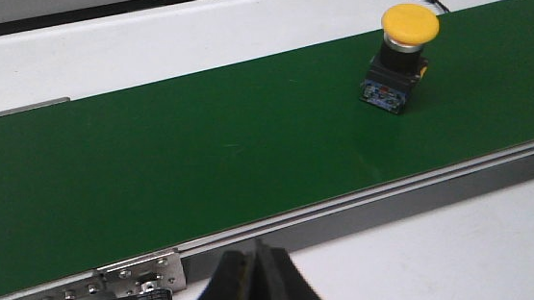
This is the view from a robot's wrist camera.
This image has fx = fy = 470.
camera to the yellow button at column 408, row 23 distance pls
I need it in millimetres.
around 313 mm
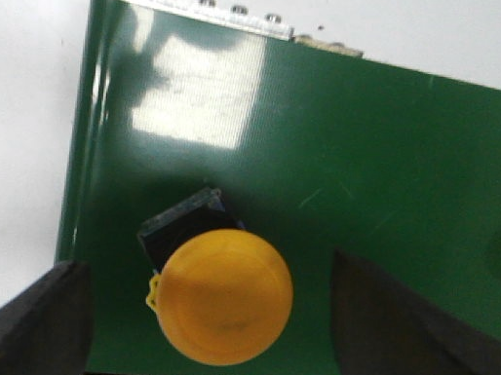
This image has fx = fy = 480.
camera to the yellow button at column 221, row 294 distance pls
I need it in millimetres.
around 141 mm
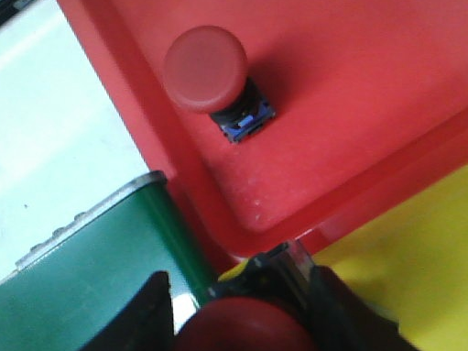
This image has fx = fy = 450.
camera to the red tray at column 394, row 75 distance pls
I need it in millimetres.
around 250 mm
